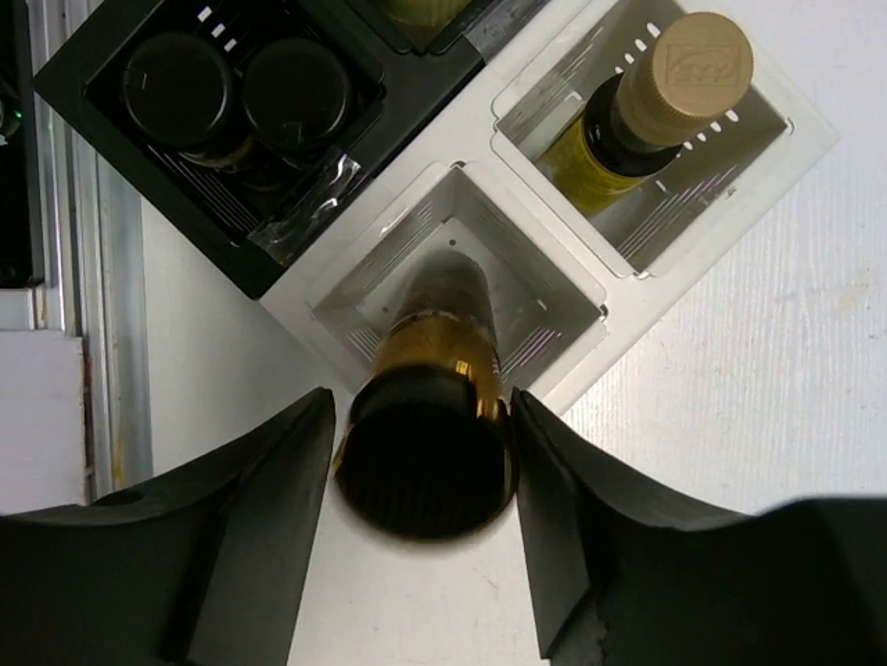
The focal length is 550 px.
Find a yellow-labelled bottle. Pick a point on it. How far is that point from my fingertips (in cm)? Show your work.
Where the fingertips would meet: at (420, 401), depth: about 14.9 cm
Yellow-labelled bottle: at (690, 77), depth: about 14.2 cm
Forward = object depth - fingertip depth = 14.2 - 14.9 = -0.7 cm
Right of the fingertips: about 7.2 cm
Down from the fingertips: about -8.6 cm
Total distance = sqrt(forward^2 + right^2 + down^2) = sqrt((-0.7)^2 + 7.2^2 + (-8.6)^2) = 11.2 cm
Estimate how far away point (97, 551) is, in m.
0.049
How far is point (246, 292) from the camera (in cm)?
19.2
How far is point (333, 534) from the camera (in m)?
0.334
